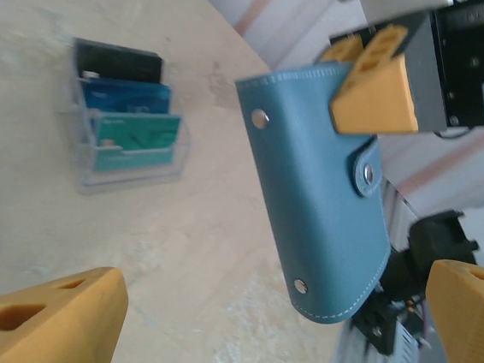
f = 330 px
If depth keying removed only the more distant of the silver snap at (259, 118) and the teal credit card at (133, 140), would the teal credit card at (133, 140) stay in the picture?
no
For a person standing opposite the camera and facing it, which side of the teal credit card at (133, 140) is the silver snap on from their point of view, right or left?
left
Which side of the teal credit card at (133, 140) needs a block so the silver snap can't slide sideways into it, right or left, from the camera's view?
right
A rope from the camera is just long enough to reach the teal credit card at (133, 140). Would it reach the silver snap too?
yes
